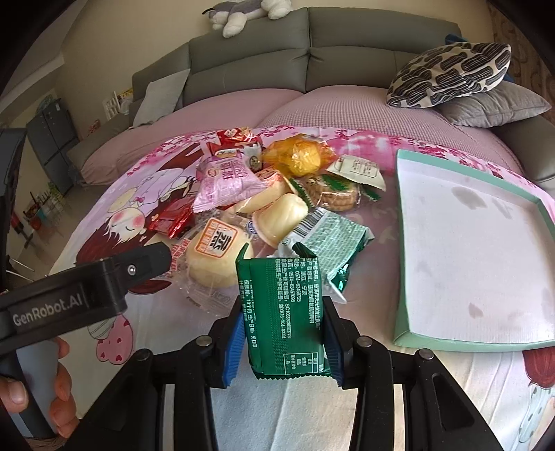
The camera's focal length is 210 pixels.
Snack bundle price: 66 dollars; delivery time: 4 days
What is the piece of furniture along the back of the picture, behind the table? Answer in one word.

Sofa

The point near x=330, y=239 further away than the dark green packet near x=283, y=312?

Yes

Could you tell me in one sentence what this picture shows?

A black gripper is holding a dark green packet above a table with a pile of wrapped snacks and a white, green-edged tray, with a sofa in the background.

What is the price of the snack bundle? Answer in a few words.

66 dollars

